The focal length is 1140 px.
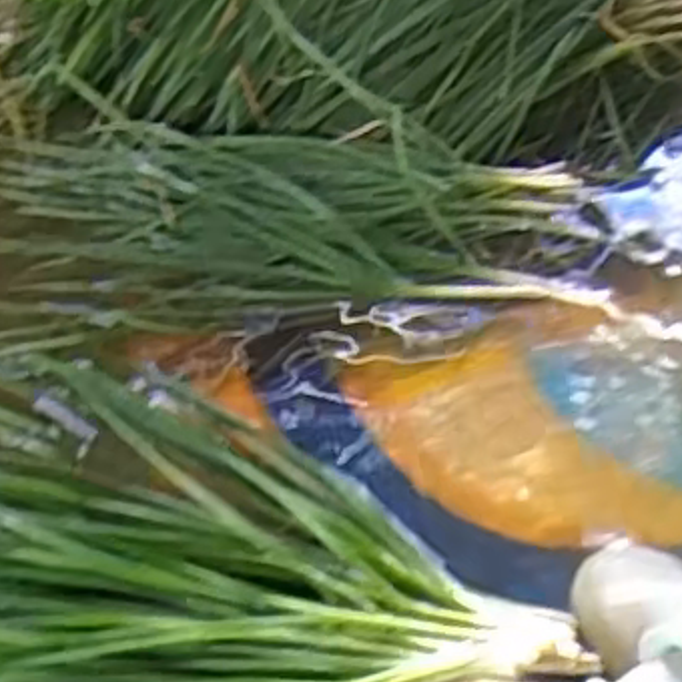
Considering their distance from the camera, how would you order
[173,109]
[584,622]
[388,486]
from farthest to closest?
[173,109]
[388,486]
[584,622]

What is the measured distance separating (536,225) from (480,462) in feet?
0.56

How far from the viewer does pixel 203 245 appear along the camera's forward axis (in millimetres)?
728

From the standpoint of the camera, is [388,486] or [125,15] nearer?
[388,486]

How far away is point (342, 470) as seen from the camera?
62.1 cm

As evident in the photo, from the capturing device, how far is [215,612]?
0.54 meters

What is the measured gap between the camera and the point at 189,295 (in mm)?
704

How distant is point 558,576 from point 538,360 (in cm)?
14.1

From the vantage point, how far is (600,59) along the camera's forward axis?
0.76m

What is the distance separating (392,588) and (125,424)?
0.592 feet

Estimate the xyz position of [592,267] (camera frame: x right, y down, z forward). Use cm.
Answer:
(15.7, -4.5, 71.1)

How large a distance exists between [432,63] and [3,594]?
425 millimetres

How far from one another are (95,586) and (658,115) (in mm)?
482

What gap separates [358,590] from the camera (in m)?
0.56

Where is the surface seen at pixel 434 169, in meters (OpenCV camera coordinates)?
(0.059, -0.107, 0.717)

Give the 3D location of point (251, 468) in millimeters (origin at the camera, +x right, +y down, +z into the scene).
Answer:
(-49, 69, 620)

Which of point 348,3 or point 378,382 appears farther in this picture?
point 348,3

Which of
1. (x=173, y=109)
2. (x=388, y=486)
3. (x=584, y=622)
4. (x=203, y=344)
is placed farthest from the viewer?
(x=173, y=109)

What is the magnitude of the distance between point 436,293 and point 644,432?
0.487 ft

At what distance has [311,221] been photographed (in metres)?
0.72

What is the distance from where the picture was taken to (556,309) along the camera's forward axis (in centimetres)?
69.2

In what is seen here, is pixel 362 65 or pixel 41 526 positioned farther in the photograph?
pixel 362 65

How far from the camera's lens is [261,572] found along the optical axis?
1.851ft
